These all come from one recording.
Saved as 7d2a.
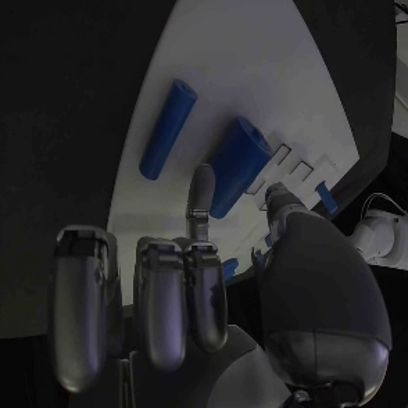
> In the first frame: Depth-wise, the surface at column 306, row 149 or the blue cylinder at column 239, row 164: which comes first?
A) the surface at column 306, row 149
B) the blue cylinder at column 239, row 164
B
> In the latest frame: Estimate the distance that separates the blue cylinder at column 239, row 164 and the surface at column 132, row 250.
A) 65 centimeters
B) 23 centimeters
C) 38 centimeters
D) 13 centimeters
D
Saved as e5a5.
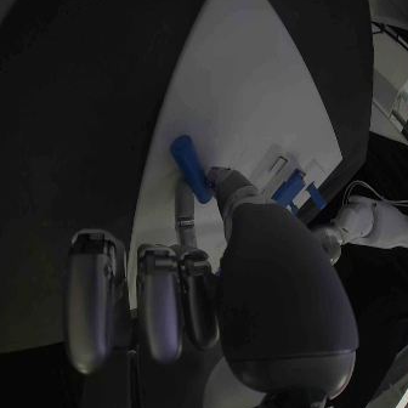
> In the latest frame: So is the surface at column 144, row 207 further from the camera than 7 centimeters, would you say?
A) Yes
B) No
A
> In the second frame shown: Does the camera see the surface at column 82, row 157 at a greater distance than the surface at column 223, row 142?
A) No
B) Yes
A
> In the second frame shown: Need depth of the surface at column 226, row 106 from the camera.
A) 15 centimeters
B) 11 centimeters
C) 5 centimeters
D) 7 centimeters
B
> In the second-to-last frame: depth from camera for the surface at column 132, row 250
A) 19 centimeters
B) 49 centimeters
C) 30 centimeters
A
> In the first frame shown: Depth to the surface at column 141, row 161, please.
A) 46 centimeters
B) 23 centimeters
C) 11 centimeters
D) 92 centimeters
C
